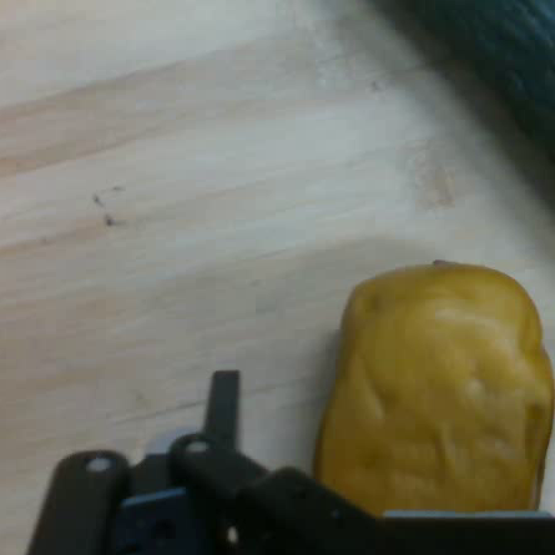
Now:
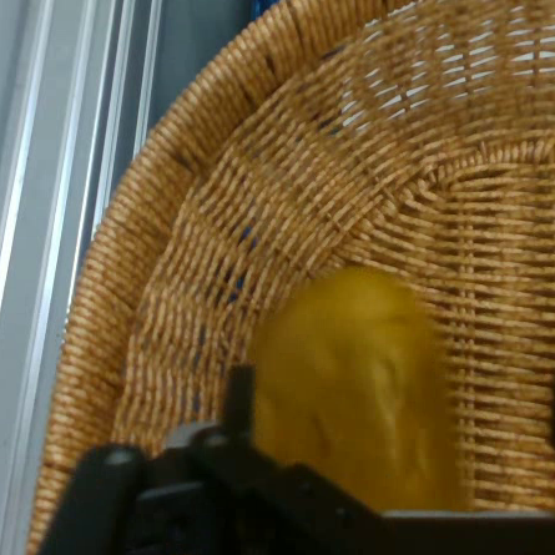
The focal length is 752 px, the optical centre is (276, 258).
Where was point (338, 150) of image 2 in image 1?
out of view
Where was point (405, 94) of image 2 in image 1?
out of view
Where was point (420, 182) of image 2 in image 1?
out of view
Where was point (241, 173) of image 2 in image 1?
out of view
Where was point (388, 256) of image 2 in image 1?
out of view
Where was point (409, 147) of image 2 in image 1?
out of view
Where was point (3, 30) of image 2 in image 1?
out of view
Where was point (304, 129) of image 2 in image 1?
out of view
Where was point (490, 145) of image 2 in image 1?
out of view
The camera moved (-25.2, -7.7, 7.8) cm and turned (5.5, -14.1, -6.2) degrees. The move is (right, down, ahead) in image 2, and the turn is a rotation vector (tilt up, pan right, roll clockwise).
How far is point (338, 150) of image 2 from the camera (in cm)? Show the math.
In image 1: out of view, so can't triangulate
Depth ≈ 25.9 cm
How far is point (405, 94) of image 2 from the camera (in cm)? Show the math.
In image 1: out of view, so can't triangulate
Depth ≈ 25.3 cm
